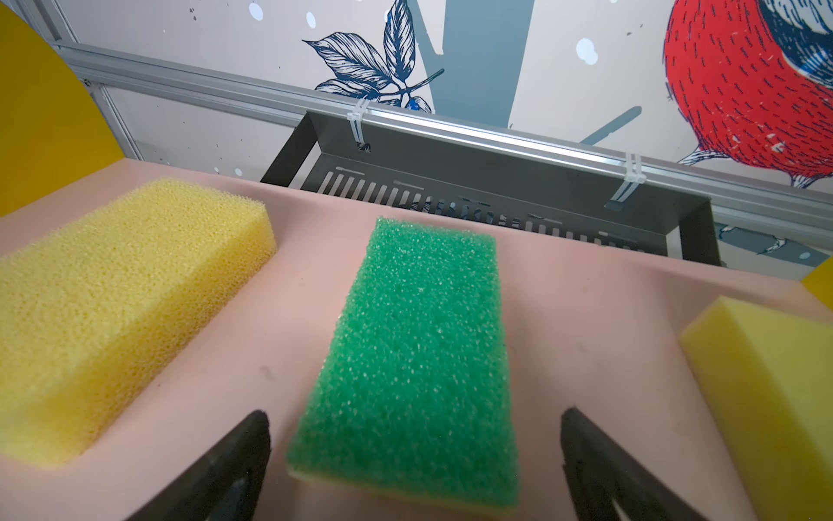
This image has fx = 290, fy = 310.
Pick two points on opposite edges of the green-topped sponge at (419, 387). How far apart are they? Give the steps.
Actual span: about 11.3 cm
Opposite edges: (398, 494), (452, 229)
Span in the image = sqrt((452 - 398)^2 + (494 - 229)^2) = 270 px
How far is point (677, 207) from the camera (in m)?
0.274
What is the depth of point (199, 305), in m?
0.125
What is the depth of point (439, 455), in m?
0.085
